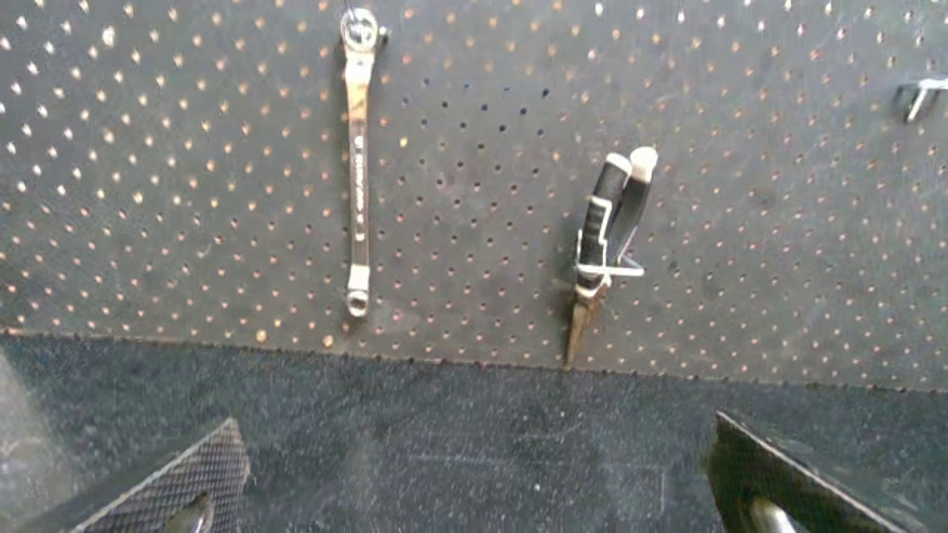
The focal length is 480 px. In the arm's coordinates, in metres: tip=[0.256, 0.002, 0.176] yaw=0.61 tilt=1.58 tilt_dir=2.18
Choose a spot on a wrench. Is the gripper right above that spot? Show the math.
Wrench: at (354, 163)
Going straight down, the gripper lands: below the picture
Offset right in the picture ≈ -0.079 m
Offset up in the picture ≈ 0.246 m
Picture right, in the arm's axes = (cos(yaw), sin(yaw)) = (cos(0.61), sin(0.61)) = (0.820, 0.573)
Picture up, in the arm's axes = (-sin(yaw), cos(yaw)) = (-0.573, 0.820)
Move = offset right × picture right + offset up × picture up = -0.079 × (0.820, 0.573) + 0.246 × (-0.573, 0.820) = (-0.206, 0.156) m
New position = tip + move = (0.256, 0.002) + (-0.206, 0.156) = (0.050, 0.158) m
Length of the move = √((-0.206)² + 0.156²) = 0.258 m
Lined up (within 0.02 m)? 0.258 ≥ 0.02, so no
